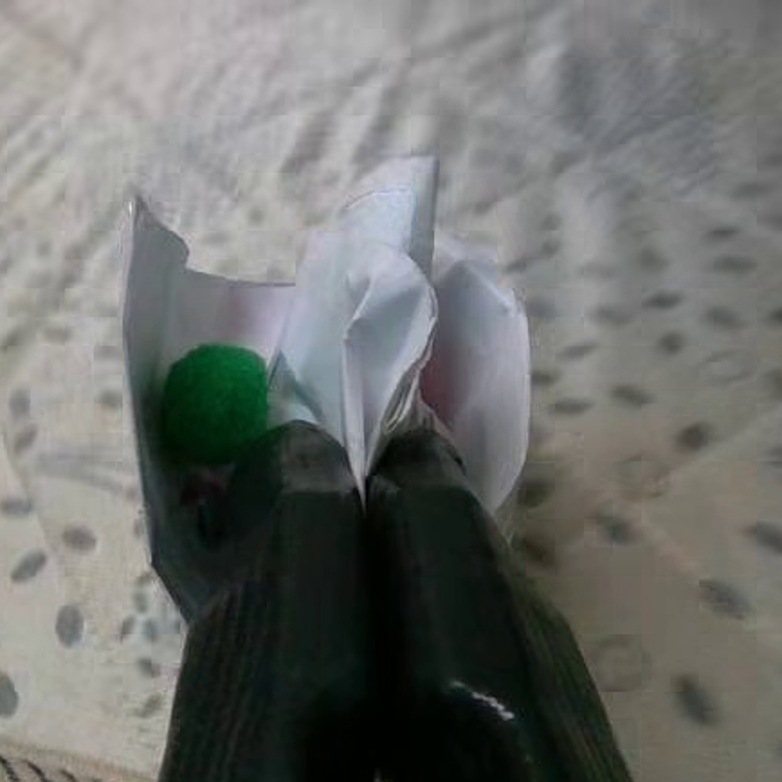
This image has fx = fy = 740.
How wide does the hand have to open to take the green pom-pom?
15 millimetres
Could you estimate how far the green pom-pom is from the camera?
102 millimetres
